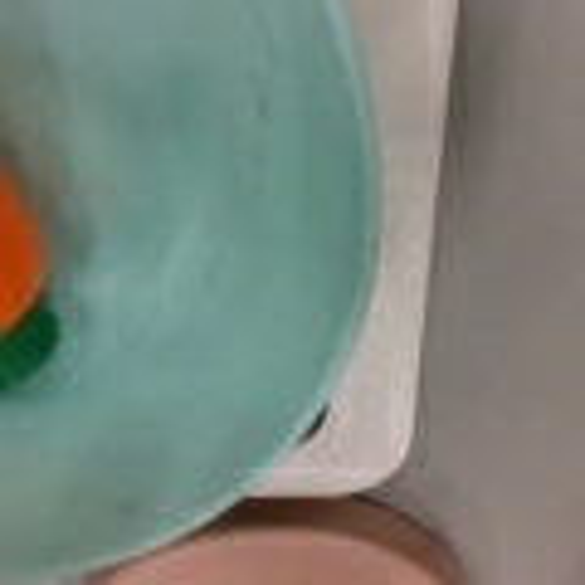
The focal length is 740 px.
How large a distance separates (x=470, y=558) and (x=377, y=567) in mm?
44

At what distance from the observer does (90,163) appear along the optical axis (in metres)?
0.139

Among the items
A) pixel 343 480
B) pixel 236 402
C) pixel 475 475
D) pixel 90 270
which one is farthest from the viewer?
pixel 475 475

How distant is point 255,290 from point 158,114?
0.036m

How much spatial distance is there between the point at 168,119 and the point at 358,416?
7.7cm

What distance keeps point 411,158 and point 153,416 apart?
0.221ft

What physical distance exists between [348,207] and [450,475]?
0.139m

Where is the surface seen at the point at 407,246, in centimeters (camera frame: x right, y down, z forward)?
(1.8, -1.4, 14.6)

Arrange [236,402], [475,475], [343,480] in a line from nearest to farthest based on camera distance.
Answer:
[236,402] → [343,480] → [475,475]

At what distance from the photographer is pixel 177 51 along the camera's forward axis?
0.124 metres

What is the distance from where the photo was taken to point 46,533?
0.127 metres

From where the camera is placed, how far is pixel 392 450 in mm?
173

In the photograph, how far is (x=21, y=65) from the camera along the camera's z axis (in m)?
0.132

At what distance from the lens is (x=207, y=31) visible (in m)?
0.119

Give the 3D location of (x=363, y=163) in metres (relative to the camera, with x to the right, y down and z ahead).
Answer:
(0.006, -0.019, 0.093)

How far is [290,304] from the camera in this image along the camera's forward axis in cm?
11.8

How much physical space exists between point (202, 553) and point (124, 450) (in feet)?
0.277

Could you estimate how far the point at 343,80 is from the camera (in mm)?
92

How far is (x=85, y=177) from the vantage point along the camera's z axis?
14.0 centimetres

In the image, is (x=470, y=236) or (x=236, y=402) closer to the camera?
(x=236, y=402)

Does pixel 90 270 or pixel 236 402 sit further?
pixel 90 270

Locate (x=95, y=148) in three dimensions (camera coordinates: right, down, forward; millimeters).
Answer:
(-41, -31, 138)
